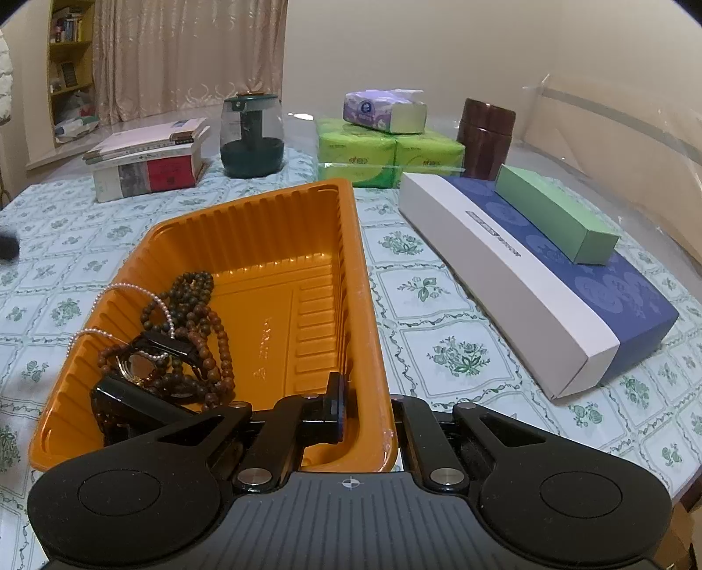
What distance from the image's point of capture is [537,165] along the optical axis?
955 mm

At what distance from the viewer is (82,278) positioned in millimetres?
302

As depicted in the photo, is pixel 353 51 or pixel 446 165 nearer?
pixel 446 165

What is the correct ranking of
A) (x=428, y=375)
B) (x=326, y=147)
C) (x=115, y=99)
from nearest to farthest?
(x=428, y=375), (x=326, y=147), (x=115, y=99)

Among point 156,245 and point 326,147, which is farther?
point 326,147

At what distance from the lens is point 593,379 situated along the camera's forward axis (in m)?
0.216

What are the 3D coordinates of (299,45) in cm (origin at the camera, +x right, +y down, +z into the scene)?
(-20.8, -105.0, 101.7)

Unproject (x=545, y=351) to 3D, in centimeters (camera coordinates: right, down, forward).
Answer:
(15.6, 3.9, 22.9)

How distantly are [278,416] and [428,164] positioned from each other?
0.540m

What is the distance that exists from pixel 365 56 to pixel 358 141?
972mm

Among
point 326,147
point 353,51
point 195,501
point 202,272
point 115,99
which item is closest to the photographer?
point 195,501

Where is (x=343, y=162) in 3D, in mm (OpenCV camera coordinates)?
(-11, -231, 502)

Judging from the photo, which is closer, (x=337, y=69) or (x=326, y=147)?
(x=326, y=147)

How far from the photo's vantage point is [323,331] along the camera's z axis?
8.37 inches

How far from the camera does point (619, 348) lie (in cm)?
20.6

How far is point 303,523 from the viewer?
4.5 centimetres

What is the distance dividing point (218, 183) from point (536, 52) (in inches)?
64.57

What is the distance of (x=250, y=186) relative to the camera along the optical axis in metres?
0.499

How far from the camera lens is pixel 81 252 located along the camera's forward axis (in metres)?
0.345

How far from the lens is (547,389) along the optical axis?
0.743 feet

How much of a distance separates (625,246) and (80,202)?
1164mm

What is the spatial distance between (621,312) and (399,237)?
0.271 m

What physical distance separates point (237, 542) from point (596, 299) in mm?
333
